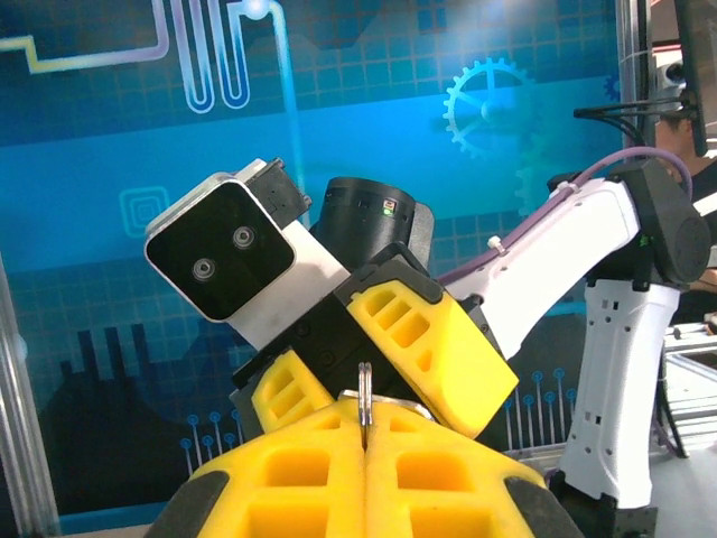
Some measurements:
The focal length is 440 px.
Please tell me the depth of the point at (673, 450) as seen from the camera. Use cm. No need to be exact. Don't use digits.
Answer:
Sixty-seven centimetres
Please tell me the depth of the point at (454, 285) as seen from the camera. Use cm. No need to be exact. Don't use digits.
Answer:
Thirty-two centimetres
Please tell me the depth of the point at (241, 276) as seen from the camera. Use cm. No need to be exact. Don't use digits.
Answer:
Seventeen centimetres
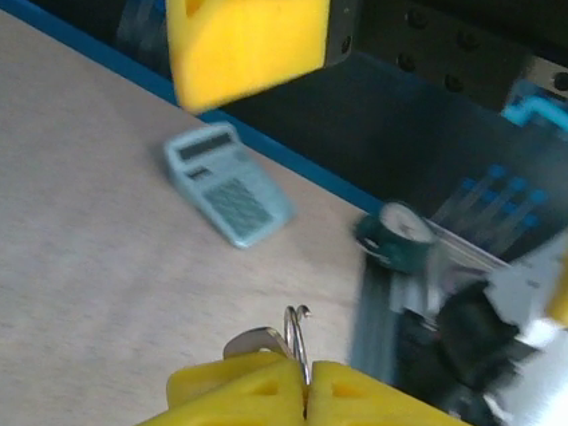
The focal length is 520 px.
Please tell me the depth of the point at (279, 99) as seen from the camera. Use cm. No need to be exact. Don't use digits.
Answer:
Seventy-four centimetres
Please tell me the depth of the point at (103, 4) as seen from the camera. Use cm. No need to be exact. Don't use digits.
Answer:
Seventy-two centimetres
Please tell me the depth of the point at (326, 249) as seen from the camera. Use cm. No need to be exact. Don't use digits.
Answer:
Sixty-four centimetres
